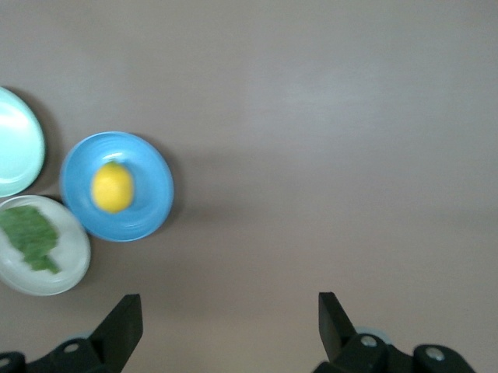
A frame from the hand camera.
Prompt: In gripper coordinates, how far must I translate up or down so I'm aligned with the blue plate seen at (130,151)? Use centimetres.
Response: The gripper's vertical error to the blue plate seen at (130,151), expressed in its own frame, is 8.1 cm up.

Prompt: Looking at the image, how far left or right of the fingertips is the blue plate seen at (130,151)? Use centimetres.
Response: 20.1 cm left to line up with the blue plate seen at (130,151).

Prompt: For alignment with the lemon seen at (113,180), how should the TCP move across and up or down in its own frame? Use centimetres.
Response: The sideways and vertical offset from the gripper's axis to the lemon seen at (113,180) is 21.4 cm left and 3.2 cm up.

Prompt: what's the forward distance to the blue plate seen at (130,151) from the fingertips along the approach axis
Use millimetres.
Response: Looks like 385 mm.

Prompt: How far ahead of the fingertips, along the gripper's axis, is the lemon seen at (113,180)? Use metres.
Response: 0.341 m ahead.

